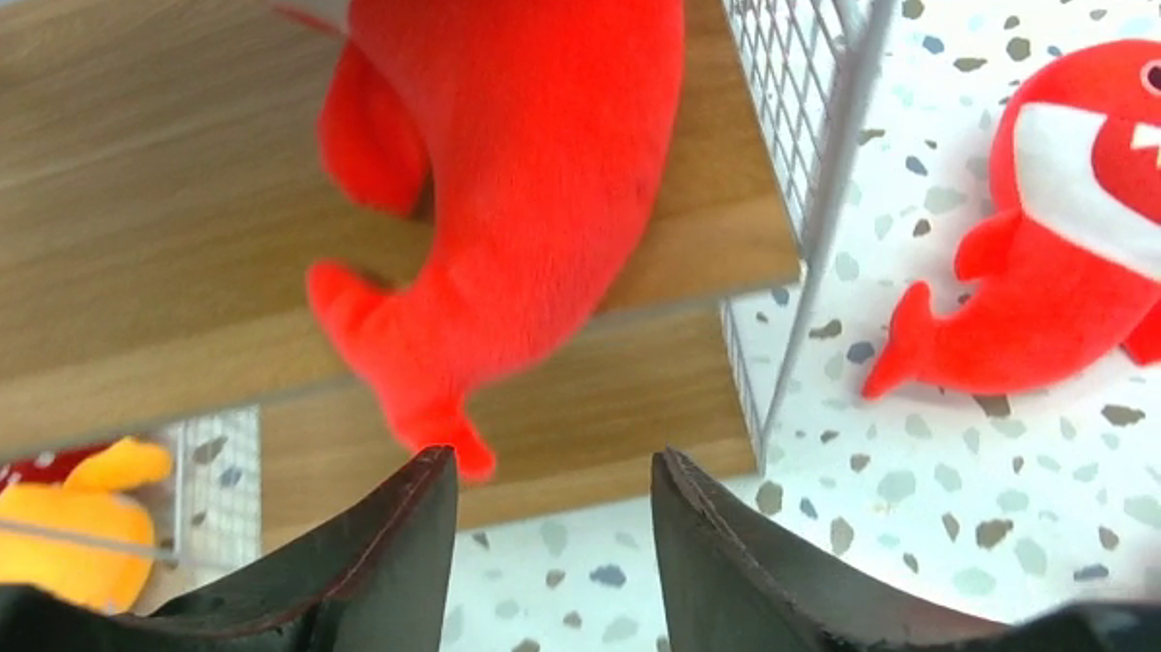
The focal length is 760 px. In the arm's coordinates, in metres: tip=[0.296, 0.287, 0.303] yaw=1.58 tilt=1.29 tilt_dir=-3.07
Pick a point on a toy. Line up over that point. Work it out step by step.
Toy: pixel (1065, 262)
Where the gripper would land: (577, 495)
Gap right in the picture ≈ 0.202 m
Gap up in the picture ≈ 0.148 m
Picture right, in the arm's axes = (cos(yaw), sin(yaw)) = (cos(1.58), sin(1.58)) = (-0.009, 1.000)
Picture up, in the arm's axes = (-sin(yaw), cos(yaw)) = (-1.000, -0.009)
Move = gap right × picture right + gap up × picture up = 0.202 × (-0.009, 1.000) + 0.148 × (-1.000, -0.009) = (-0.150, 0.201) m
New position = tip + move = (0.296, 0.287) + (-0.150, 0.201) = (0.146, 0.488) m
Distance to move = √((-0.150)² + 0.201²) = 0.251 m
Already lined up (within 0.02 m)? 0.251 ≥ 0.02, so no
